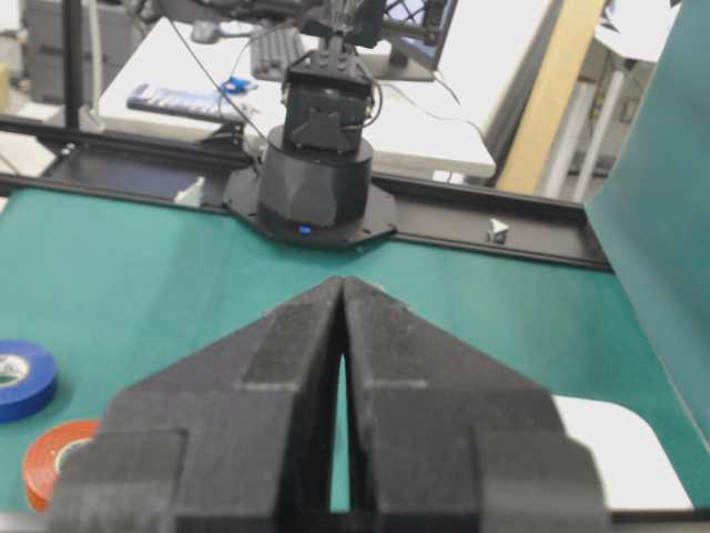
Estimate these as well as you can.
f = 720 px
Along the viewing direction, how far away is the spot at <413, 330>?
A. 3.5 centimeters B. 6.4 centimeters C. 11.5 centimeters D. 1.9 centimeters
C. 11.5 centimeters
Is the gap between the camera and the spot at <182, 308> smaller than 40 centimeters?
A. Yes B. No
B. No
Farther one, the spot at <531, 162> or the spot at <296, 350>?
A. the spot at <296, 350> B. the spot at <531, 162>
B. the spot at <531, 162>
What's the distance to the spot at <108, 44> from the camera position?
A. 409.1 centimeters B. 286.0 centimeters C. 585.0 centimeters D. 200.0 centimeters
B. 286.0 centimeters
I need to know if the spot at <395, 156> is closer than 210 centimeters to the camera.
A. Yes B. No
A. Yes
